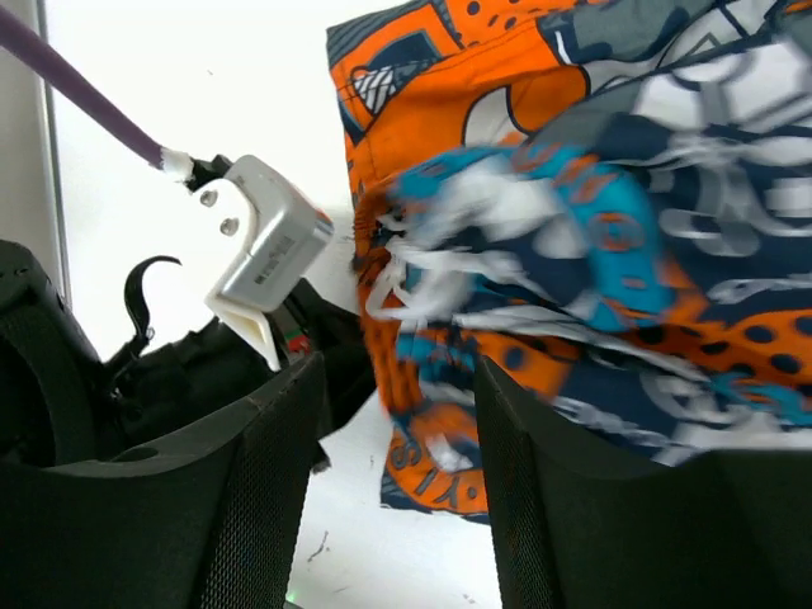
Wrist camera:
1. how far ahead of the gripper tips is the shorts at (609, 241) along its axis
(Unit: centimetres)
For the fingertips to be even with the shorts at (609, 241), the arm must advance 7.3 centimetres.
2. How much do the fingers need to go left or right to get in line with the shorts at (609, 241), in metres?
Lining my fingers up with the shorts at (609, 241) takes a sideways move of 0.086 metres right.
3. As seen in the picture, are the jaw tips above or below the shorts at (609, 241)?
In the picture, the jaw tips are below the shorts at (609, 241).
